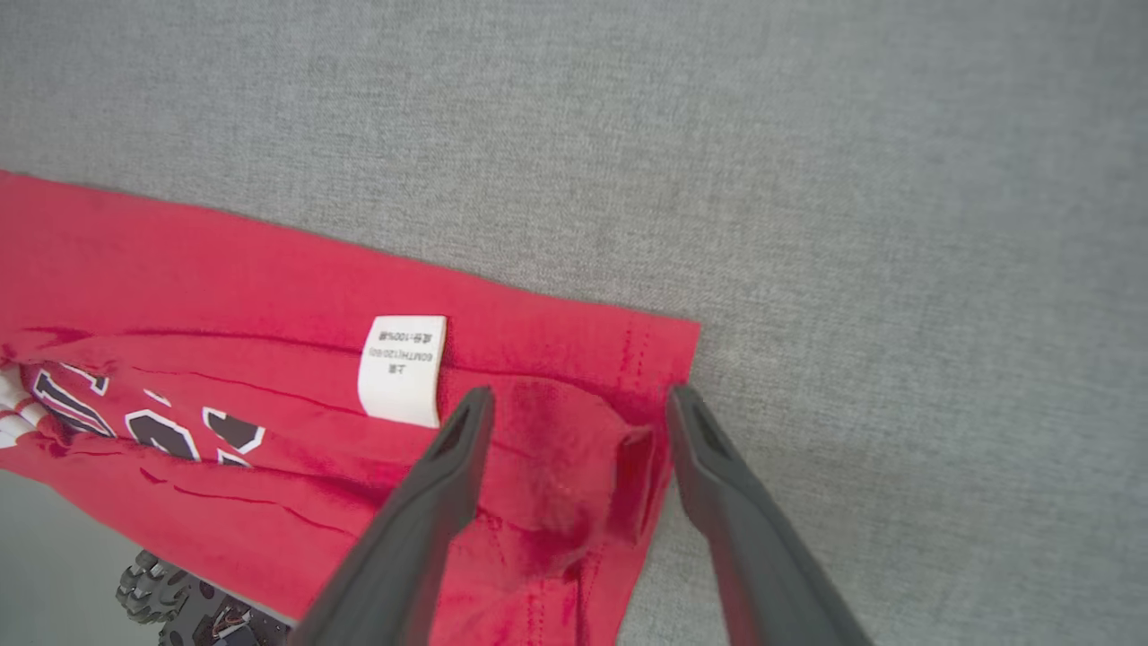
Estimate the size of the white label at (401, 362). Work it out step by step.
Actual span: about 3.0 cm
Opposite edges: (396, 420), (405, 316)
Span in pixels = sqrt((405 - 396)^2 + (420 - 316)^2) = 104 px
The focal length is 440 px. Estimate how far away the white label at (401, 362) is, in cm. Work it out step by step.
Distance from the camera = focal length * actual span / span in pixels = 440 * 3.0 / 104 = 12.7 cm
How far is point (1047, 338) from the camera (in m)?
0.094
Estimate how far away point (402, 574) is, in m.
0.063
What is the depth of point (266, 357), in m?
0.141
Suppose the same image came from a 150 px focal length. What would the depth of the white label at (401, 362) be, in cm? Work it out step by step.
Distance from the camera = focal length * actual span / span in pixels = 150 * 3.0 / 104 = 4.3 cm
